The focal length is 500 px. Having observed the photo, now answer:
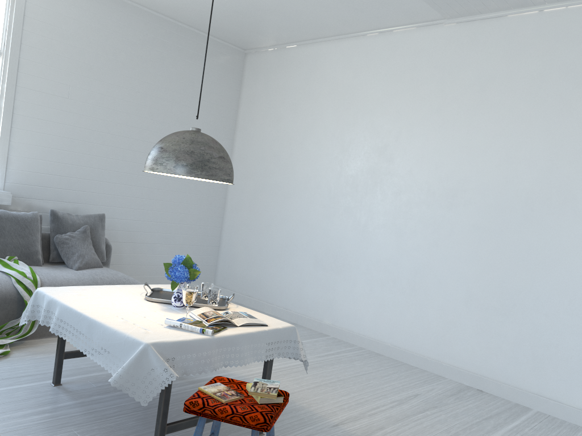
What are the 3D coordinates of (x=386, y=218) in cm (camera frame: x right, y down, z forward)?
(108, -10, 569)

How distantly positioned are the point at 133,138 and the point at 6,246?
2.17 metres

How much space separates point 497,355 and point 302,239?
2739 millimetres

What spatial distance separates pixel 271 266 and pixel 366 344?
1781mm

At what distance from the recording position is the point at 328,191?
248 inches

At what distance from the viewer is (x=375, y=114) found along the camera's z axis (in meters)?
5.88

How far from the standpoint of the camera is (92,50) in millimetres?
5888

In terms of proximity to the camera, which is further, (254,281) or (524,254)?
(254,281)

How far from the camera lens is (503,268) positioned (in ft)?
15.7

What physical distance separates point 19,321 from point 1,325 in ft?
0.60

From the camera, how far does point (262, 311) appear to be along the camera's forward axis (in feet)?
22.6

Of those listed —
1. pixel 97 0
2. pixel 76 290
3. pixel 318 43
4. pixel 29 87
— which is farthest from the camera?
pixel 318 43

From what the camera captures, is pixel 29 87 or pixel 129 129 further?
pixel 129 129

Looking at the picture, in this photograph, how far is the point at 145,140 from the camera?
6.53 meters

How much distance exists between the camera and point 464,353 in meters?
5.00

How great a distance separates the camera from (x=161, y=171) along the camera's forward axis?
10.0 feet

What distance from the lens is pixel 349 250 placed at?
6.02 meters

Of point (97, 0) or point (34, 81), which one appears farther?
point (97, 0)

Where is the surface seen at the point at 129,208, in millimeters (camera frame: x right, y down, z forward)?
(-2086, -246, 6501)

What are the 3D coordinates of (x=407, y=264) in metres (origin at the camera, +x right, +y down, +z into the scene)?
(1.26, 0.40, 5.48)

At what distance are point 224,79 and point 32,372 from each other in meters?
4.92

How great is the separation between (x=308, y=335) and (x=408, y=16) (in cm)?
374

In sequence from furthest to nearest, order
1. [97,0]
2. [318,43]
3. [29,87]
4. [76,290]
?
[318,43] > [97,0] > [29,87] > [76,290]
